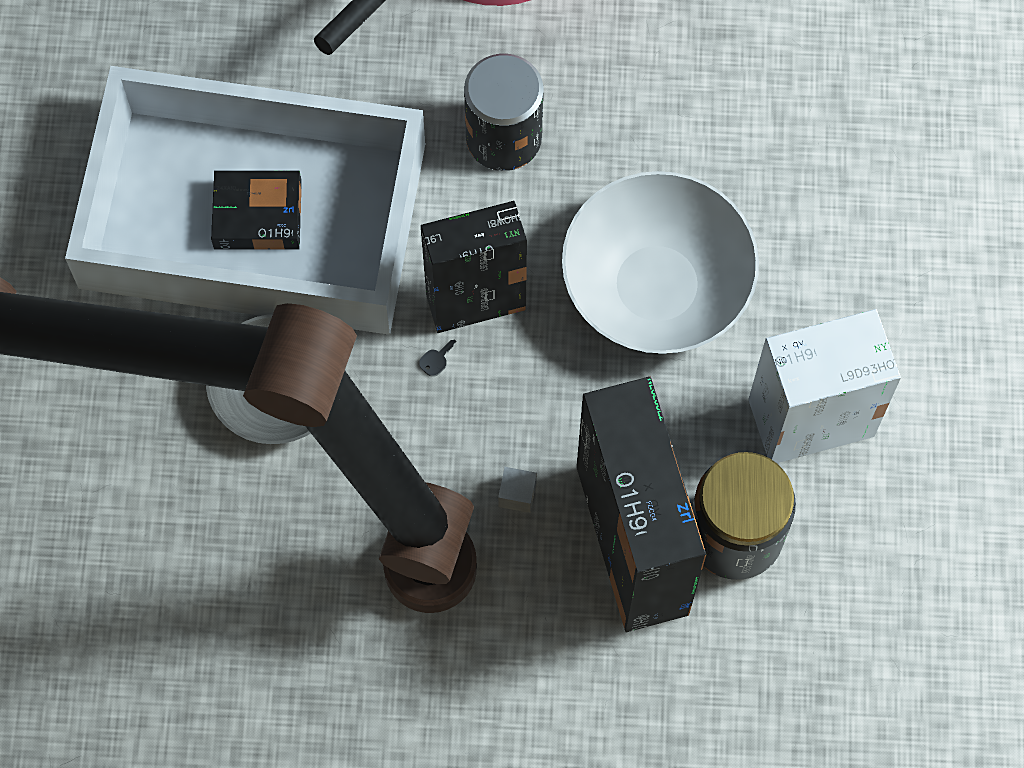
1. If I'm looking through this camera, how far away is pixel <746, 66>?
239 centimetres
2. How much distance lies between the can at <503, 111> and the box at <639, 504>, point to point?
44 centimetres
3. Tell me the distance from the camera to the box at <639, 504>.
203 centimetres
4. Depth estimate for pixel <175, 216>, please.
234 centimetres
